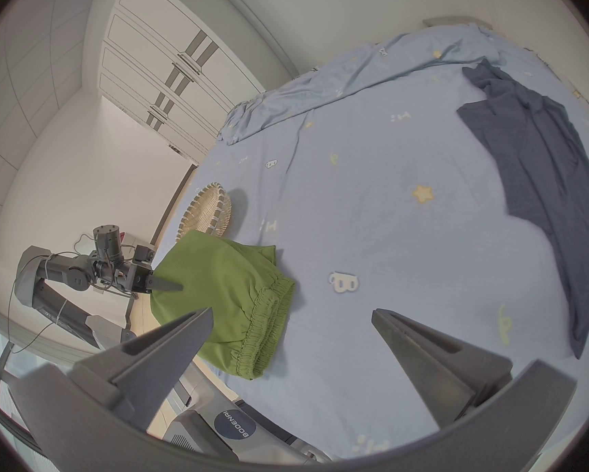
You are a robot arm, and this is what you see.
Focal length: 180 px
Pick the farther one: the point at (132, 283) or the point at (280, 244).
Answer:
point at (280, 244)
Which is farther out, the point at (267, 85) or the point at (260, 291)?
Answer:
point at (267, 85)
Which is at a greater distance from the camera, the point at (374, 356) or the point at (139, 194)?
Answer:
point at (139, 194)
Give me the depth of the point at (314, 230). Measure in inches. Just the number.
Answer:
13.9
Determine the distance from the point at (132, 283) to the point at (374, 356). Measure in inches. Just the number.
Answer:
16.0
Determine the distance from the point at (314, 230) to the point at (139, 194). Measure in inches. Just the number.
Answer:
143.1
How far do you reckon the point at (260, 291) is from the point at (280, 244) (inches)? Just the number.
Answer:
5.1
